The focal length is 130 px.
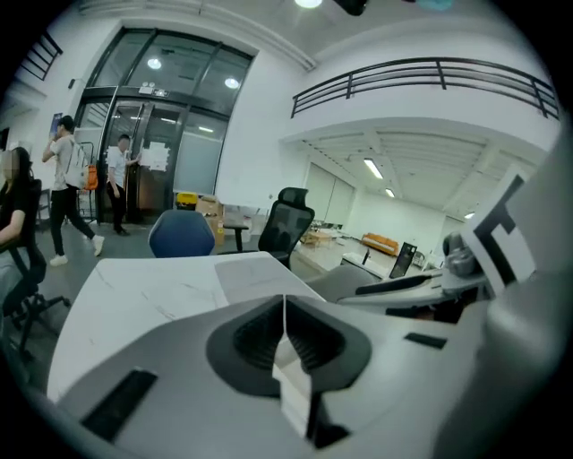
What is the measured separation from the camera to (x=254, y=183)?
2.83 meters

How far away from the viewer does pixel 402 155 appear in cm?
199.6

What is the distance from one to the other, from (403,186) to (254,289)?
210.26 inches

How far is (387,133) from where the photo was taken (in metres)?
1.61

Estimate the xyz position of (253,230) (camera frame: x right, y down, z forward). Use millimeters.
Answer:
(-689, 20, 2975)

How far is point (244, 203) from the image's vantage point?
2.58m

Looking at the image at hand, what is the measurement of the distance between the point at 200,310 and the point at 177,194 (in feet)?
9.48

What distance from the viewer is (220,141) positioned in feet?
7.76

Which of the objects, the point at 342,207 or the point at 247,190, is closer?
the point at 247,190

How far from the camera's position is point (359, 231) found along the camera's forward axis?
19.016ft

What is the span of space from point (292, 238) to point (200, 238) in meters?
0.68

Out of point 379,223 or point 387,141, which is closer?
point 387,141

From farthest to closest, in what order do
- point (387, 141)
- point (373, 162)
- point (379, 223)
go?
point (379, 223) > point (373, 162) > point (387, 141)

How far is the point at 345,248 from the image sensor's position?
433.5 cm

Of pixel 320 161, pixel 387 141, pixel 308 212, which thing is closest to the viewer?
pixel 308 212

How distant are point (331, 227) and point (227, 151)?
452.3 cm

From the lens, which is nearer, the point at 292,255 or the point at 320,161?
the point at 292,255

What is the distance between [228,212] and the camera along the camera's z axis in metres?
2.42

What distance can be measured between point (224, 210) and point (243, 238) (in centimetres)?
63.7

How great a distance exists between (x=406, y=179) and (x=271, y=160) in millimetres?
3782

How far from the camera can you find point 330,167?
4.05 metres

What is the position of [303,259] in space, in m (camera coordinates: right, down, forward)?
(0.369, 0.592, 2.650)

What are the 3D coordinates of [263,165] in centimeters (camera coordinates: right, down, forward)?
(-46.3, -143.2, 280.8)
